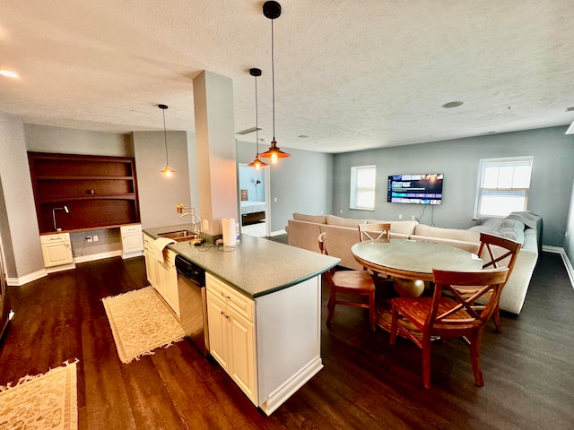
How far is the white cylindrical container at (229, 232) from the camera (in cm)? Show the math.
Edges: (228, 217), (230, 247)
Actual size ≈ 30.7 cm
Apparent size = √((230 - 228)² + (247 - 217)²) = 30 px
Focal length ≈ 230 px
Depth = focal length × actual size / apparent size = 230 × 30.7 / 30 = 235.4 cm
